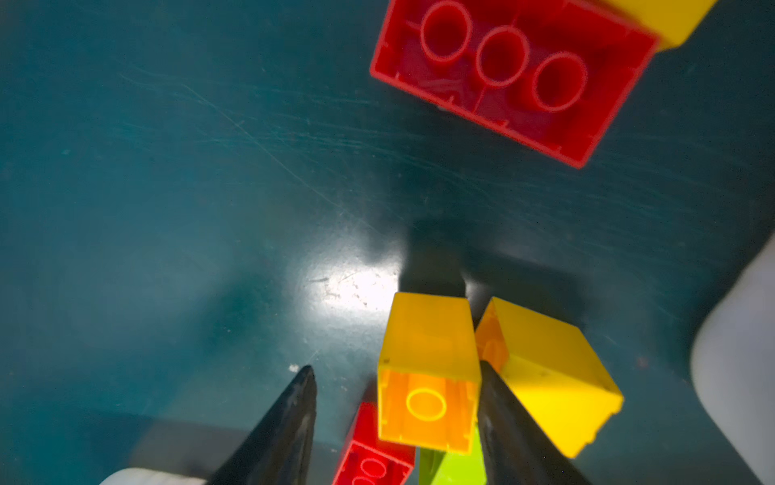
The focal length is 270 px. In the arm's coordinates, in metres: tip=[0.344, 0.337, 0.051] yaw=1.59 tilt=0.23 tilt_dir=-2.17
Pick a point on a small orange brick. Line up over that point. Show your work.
Small orange brick: pixel (427, 378)
Where the gripper would land: (386, 378)
Offset right in the image: about 0.014 m
Offset up in the image: about 0.009 m
Image right, in the arm's axes = (cos(yaw), sin(yaw)) = (cos(1.59), sin(1.59)) = (-0.019, 1.000)
Image up, in the arm's axes = (-sin(yaw), cos(yaw)) = (-1.000, -0.019)
Move = offset right * image right + offset up * image up = 0.014 * (-0.019, 1.000) + 0.009 * (-1.000, -0.019) = (-0.009, 0.014) m
Target = tip + move = (0.344, 0.337) + (-0.009, 0.014) = (0.335, 0.351) m
Length of the move = sqrt((-0.009)^2 + 0.014^2) = 0.017 m
Lined up already (within 0.02 m)? 0.017 < 0.02, so yes
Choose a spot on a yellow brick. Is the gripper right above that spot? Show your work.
Yellow brick: pixel (550, 378)
Where the gripper would land: (386, 378)
Offset right in the image: about 0.053 m
Offset up in the image: about 0.006 m
Image right, in the arm's axes = (cos(yaw), sin(yaw)) = (cos(1.59), sin(1.59)) = (-0.019, 1.000)
Image up, in the arm's axes = (-sin(yaw), cos(yaw)) = (-1.000, -0.019)
Move = offset right * image right + offset up * image up = 0.053 * (-0.019, 1.000) + 0.006 * (-1.000, -0.019) = (-0.007, 0.053) m
Target = tip + move = (0.344, 0.337) + (-0.007, 0.053) = (0.337, 0.390) m
Length of the move = sqrt((-0.007)^2 + 0.053^2) = 0.053 m
Lined up (within 0.02 m)? 0.053 >= 0.02, so no
